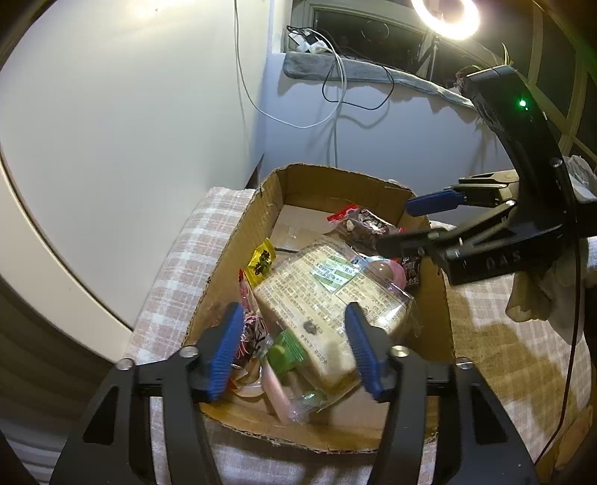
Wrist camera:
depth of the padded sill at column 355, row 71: 45.8cm
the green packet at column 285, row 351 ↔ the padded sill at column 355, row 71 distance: 64.2cm
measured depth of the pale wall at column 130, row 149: 15.2cm
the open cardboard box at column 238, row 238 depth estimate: 18.8cm
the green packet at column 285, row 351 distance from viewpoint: 14.3cm
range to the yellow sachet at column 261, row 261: 21.5cm
